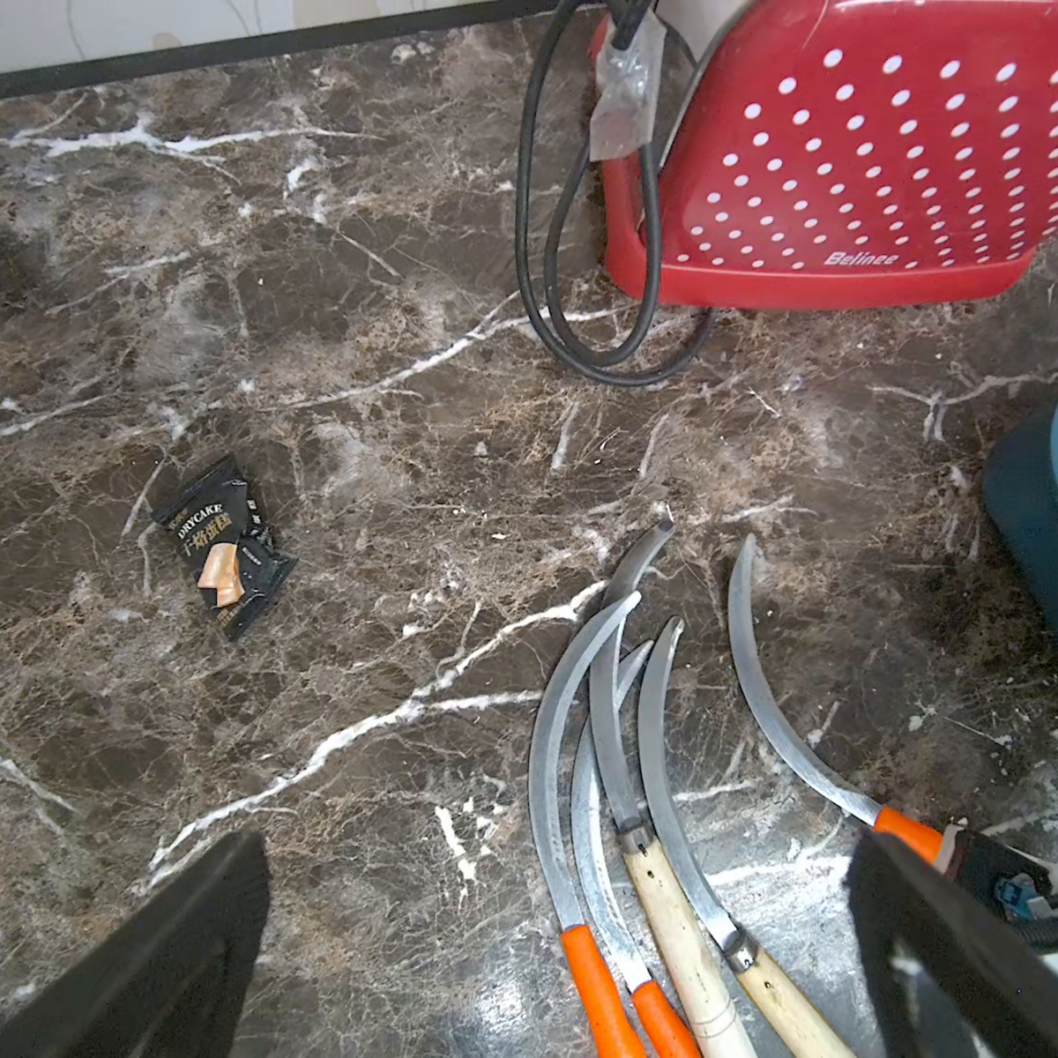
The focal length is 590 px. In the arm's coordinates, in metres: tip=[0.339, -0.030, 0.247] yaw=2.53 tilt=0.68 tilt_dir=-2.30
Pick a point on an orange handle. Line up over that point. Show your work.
Orange handle: at (582, 957)
Spot straight below the gripper: (521, 717)
Offset right in the image: about 0.032 m
Offset up in the image: about -0.112 m
Image right, in the arm's axes = (cos(yaw), sin(yaw)) = (cos(2.53), sin(2.53)) = (-0.819, 0.574)
Image up, in the arm's axes = (-sin(yaw), cos(yaw)) = (-0.574, -0.819)
Move = offset right * image right + offset up * image up = 0.032 * (-0.819, 0.574) + (-0.112) * (-0.574, -0.819) = (0.038, 0.110) m
Target = tip + move = (0.339, -0.030) + (0.038, 0.110) = (0.377, 0.080) m
Distance to move = sqrt(0.038^2 + 0.110^2) = 0.116 m
Lined up to begin with (within 0.02 m)? 0.116 >= 0.02, so no
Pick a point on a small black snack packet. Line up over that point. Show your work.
Small black snack packet: at (224, 538)
Spot straight below the gripper: (521, 717)
Offset right in the image: about -0.157 m
Offset up in the image: about 0.088 m
Image right, in the arm's axes = (cos(yaw), sin(yaw)) = (cos(2.53), sin(2.53)) = (-0.819, 0.574)
Image up, in the arm's axes = (-sin(yaw), cos(yaw)) = (-0.574, -0.819)
Move = offset right * image right + offset up * image up = -0.157 * (-0.819, 0.574) + 0.088 * (-0.574, -0.819) = (0.078, -0.162) m
Target = tip + move = (0.339, -0.030) + (0.078, -0.162) = (0.417, -0.192) m
Distance to move = sqrt(0.078^2 + (-0.162)^2) = 0.180 m
Lined up to begin with (within 0.02 m)? 0.180 >= 0.02, so no
